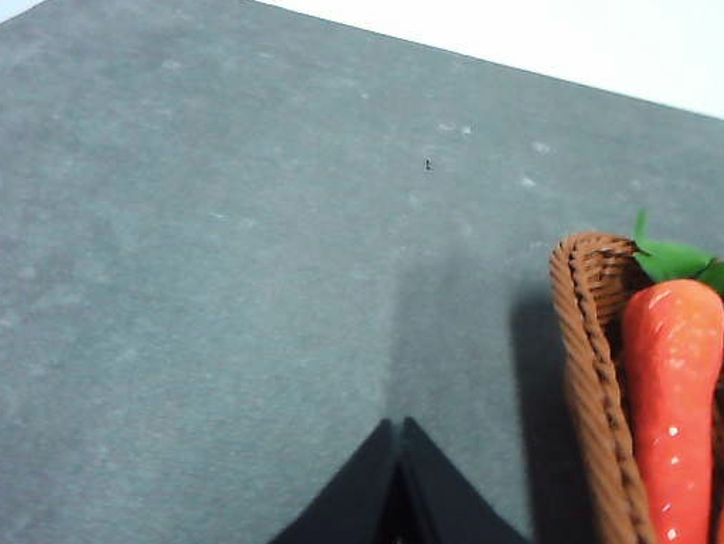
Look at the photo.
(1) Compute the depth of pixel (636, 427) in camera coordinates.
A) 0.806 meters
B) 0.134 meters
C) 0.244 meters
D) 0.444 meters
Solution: C
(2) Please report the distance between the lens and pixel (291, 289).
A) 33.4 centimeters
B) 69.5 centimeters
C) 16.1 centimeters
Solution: A
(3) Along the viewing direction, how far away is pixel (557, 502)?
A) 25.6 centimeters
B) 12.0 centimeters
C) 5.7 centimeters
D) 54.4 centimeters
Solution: A
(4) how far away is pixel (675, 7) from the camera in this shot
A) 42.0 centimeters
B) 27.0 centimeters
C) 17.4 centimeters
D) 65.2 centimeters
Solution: D
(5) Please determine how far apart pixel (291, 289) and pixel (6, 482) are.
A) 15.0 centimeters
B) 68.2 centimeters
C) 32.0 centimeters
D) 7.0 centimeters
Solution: A
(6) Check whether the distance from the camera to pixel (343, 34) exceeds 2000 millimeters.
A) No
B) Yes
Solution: A
